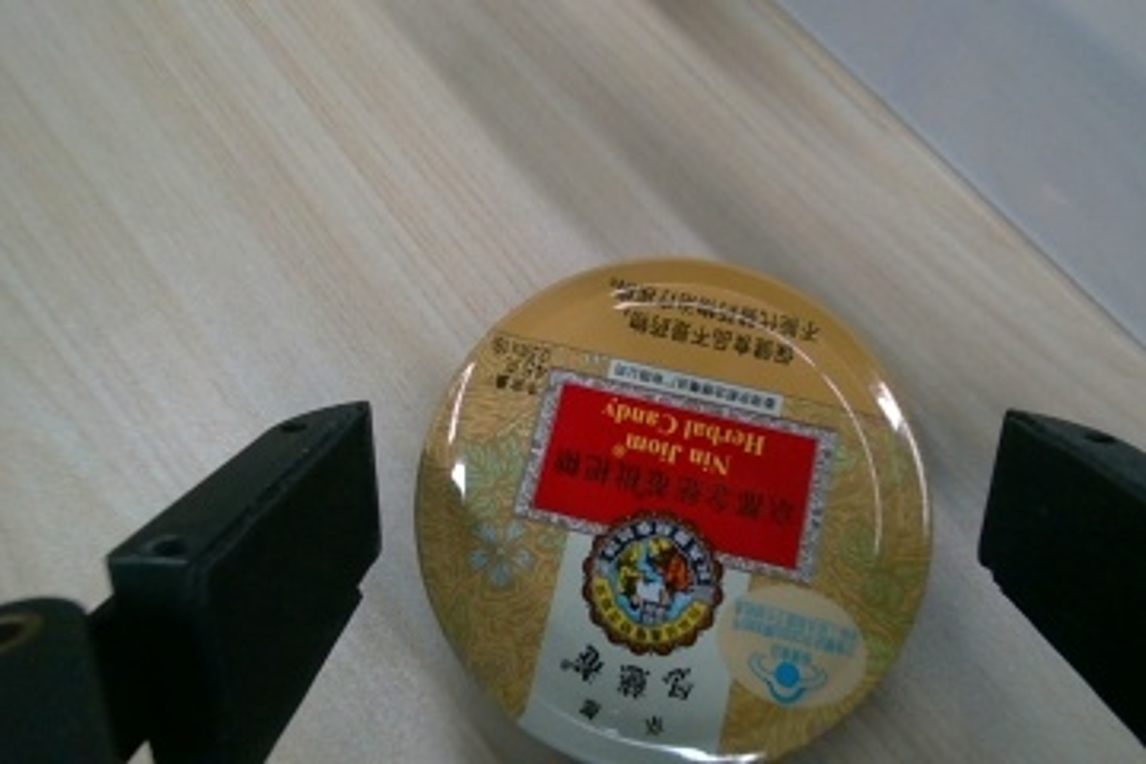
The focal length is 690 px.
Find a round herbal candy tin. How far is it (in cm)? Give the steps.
Location: (673, 514)
Edge pixels: (418, 510), (927, 510)
Size in pixels = 927 - 418 = 509 px
Actual size ≈ 6.9 cm
Distance from the camera = focal length * actual size / size in pixels = 690 * 6.9 / 509 = 9.4 cm
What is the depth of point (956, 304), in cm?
12.5
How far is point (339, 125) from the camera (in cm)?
13.5
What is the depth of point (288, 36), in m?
0.14
